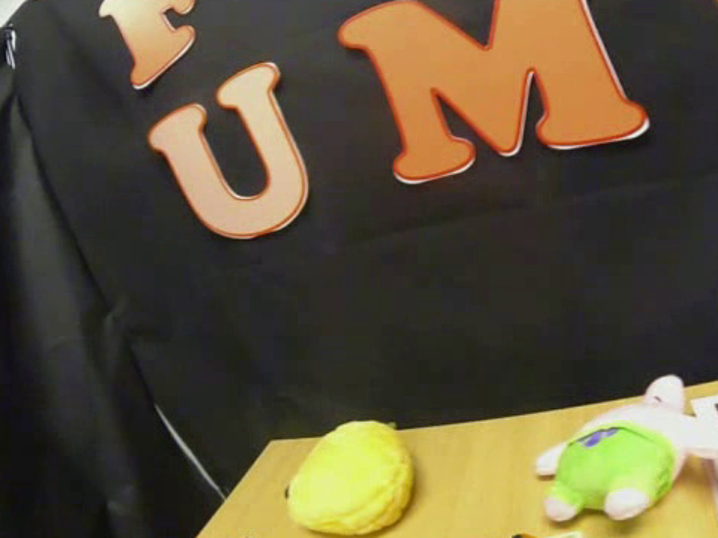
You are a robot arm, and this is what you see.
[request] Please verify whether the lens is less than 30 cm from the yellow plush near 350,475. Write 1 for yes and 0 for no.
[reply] 0
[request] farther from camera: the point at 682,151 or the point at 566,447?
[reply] point at 682,151
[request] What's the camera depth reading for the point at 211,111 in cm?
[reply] 77.7
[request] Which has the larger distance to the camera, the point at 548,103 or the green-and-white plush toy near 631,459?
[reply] point at 548,103
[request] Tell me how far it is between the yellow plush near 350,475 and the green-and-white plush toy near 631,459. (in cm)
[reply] 31.2
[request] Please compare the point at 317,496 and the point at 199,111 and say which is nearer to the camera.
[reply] point at 317,496
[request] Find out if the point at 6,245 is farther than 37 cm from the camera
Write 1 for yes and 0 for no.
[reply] 1
